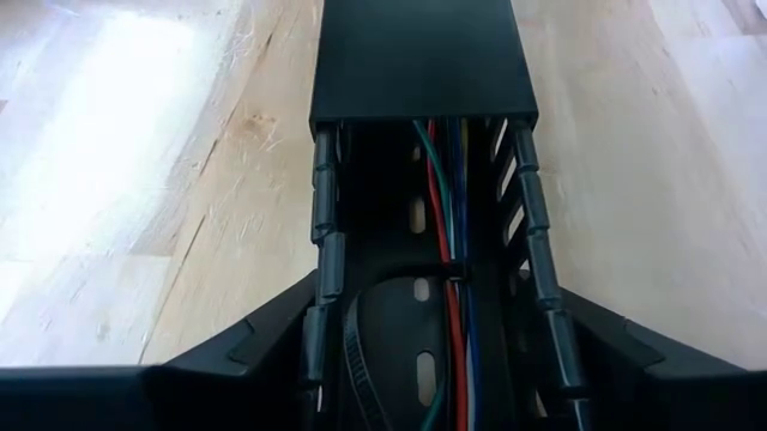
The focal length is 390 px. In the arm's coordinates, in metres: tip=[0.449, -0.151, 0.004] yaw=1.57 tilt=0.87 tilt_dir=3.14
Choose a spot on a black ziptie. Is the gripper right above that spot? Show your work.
Black ziptie: pixel (446, 274)
Where the gripper would land: (422, 290)
Error right in the picture ≈ 0.007 m
Error up in the picture ≈ 0.004 m
Picture right, in the arm's axes = (cos(yaw), sin(yaw)) = (cos(1.57), sin(1.57)) = (0.001, 1.000)
Picture up, in the arm's axes = (-sin(yaw), cos(yaw)) = (-1.000, 0.001)
Move = error right · picture right + error up · picture up = 0.007 · (0.001, 1.000) + 0.004 · (-1.000, 0.001) = (-0.004, 0.007) m
Goal = tip + move = (0.449, -0.151) + (-0.004, 0.007) = (0.445, -0.144) m
Length of the move = √((-0.004)² + 0.007²) = 0.008 m
Lined up (within 0.02 m)? 0.008 < 0.02, so yes
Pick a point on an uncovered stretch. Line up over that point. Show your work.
Uncovered stretch: pixel (393, 255)
Where the gripper would land: (422, 290)
Error right in the picture ≈ -0.008 m
Error up in the picture ≈ 0.011 m
Picture right, in the arm's axes = (cos(yaw), sin(yaw)) = (cos(1.57), sin(1.57)) = (0.001, 1.000)
Picture up, in the arm's axes = (-sin(yaw), cos(yaw)) = (-1.000, 0.001)
Move = error right · picture right + error up · picture up = -0.008 · (0.001, 1.000) + 0.011 · (-1.000, 0.001) = (-0.011, -0.008) m
Goal = tip + move = (0.449, -0.151) + (-0.011, -0.008) = (0.438, -0.159) m
Length of the move = √((-0.011)² + (-0.008)²) = 0.014 m
Already lined up (within 0.02 m)? 0.014 < 0.02, so yes
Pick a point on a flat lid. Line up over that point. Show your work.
Flat lid: pixel (418, 60)
Where the gripper would land: (422, 290)
Error right in the picture ≈ -0.002 m
Error up in the picture ≈ 0.043 m
Picture right, in the arm's axes = (cos(yaw), sin(yaw)) = (cos(1.57), sin(1.57)) = (0.001, 1.000)
Picture up, in the arm's axes = (-sin(yaw), cos(yaw)) = (-1.000, 0.001)
Move = error right · picture right + error up · picture up = -0.002 · (0.001, 1.000) + 0.043 · (-1.000, 0.001) = (-0.043, -0.002) m
Goal = tip + move = (0.449, -0.151) + (-0.043, -0.002) = (0.406, -0.153) m
Length of the move = √((-0.043)² + (-0.002)²) = 0.043 m
Already lined up (within 0.02 m)? 0.043 ≥ 0.02, so no
